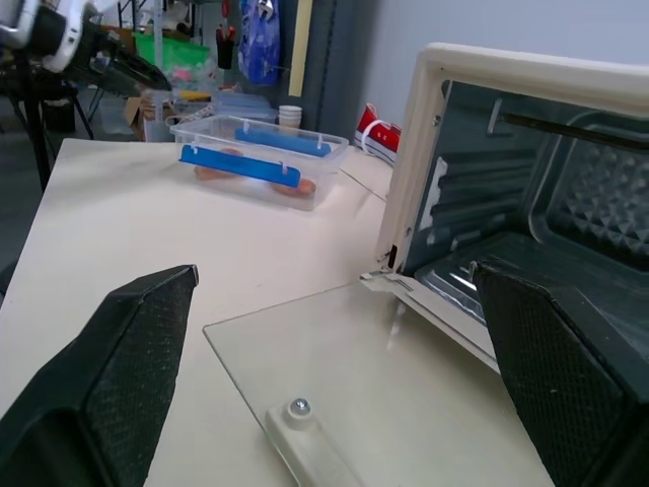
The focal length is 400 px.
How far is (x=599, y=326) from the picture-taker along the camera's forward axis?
0.216ft

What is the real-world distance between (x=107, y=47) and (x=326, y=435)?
1.402 ft

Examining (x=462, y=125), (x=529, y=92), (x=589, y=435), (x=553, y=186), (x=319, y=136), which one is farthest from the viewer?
(x=319, y=136)

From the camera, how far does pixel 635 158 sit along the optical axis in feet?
1.065

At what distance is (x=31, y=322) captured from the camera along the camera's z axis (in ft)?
0.895

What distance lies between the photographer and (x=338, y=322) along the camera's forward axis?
306 millimetres

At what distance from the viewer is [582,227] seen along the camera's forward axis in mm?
369

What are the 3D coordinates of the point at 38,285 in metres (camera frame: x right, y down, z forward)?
(-0.219, 0.034, 0.308)

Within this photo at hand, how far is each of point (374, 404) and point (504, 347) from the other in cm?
16.8

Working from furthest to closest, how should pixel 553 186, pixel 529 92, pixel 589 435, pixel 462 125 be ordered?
pixel 553 186 → pixel 462 125 → pixel 529 92 → pixel 589 435

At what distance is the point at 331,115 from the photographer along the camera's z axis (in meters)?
1.001

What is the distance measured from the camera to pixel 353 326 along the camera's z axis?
0.993ft

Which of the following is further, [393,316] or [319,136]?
[319,136]

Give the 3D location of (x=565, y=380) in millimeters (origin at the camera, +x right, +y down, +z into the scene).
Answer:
(41, 23, 66)

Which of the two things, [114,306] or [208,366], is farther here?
[208,366]

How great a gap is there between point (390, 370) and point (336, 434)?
0.066 metres

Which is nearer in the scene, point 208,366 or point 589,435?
point 589,435

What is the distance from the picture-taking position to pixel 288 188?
489 millimetres

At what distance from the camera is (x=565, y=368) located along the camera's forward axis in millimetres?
67

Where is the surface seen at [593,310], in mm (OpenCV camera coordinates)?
(48, 12, 69)

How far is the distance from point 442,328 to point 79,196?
409 mm

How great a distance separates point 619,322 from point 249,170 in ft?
1.215

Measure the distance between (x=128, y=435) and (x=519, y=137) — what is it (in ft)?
1.157
